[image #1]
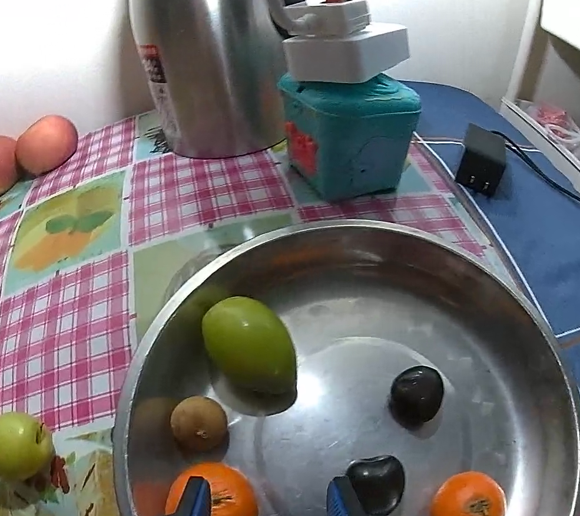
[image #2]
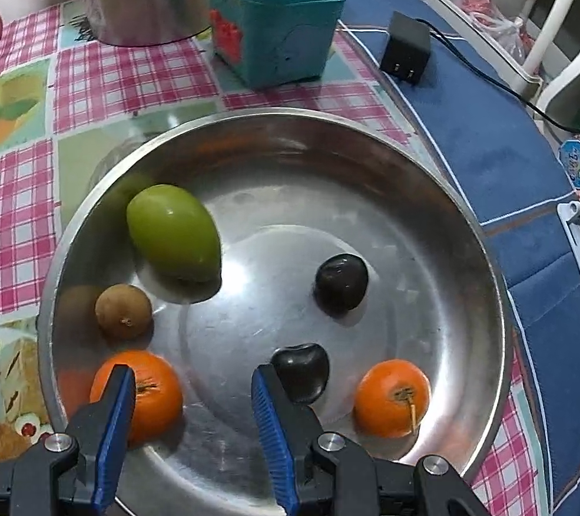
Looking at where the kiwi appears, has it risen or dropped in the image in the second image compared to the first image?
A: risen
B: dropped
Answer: A
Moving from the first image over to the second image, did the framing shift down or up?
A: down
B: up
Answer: A
